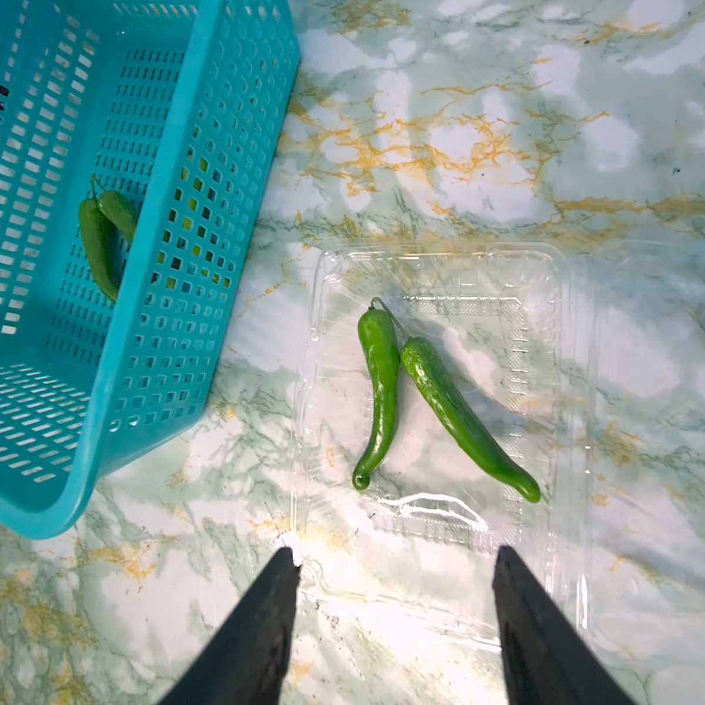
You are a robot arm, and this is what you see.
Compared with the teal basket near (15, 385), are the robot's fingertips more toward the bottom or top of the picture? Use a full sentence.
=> The robot's fingertips are nearer the bottom of the picture than the teal basket near (15, 385).
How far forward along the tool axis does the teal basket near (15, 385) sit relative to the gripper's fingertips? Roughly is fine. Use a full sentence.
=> Counting only the direction the gripper points, the teal basket is ahead of the jaw tips by 0.18 meters.
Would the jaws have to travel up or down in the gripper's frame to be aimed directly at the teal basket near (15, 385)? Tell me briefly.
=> It's down.
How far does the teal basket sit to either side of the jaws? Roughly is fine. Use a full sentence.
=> The side-to-side move that centers the gripper on the teal basket is 0.27 meters left.
